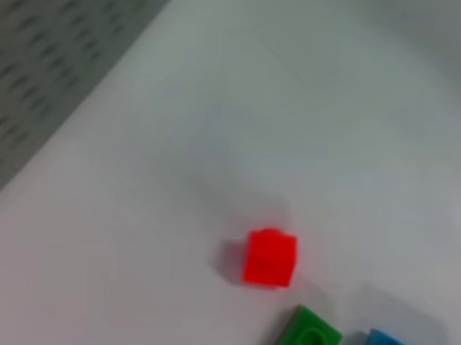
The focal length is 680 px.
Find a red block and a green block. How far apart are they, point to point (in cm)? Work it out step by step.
Red block: pixel (271, 261), depth ~ 21.7 cm
Green block: pixel (308, 334), depth ~ 21.8 cm
Offset across the image ~ 2.6 cm
Depth offset = 21.8 - 21.7 = 0.1 cm
Total distance = sqrt(offset across the image**2 + depth offset**2) = sqrt(2.6**2 + 0.1**2) = 2.6 cm
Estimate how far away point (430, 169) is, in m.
0.24
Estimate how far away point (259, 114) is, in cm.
24.2
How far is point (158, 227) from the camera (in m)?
0.23
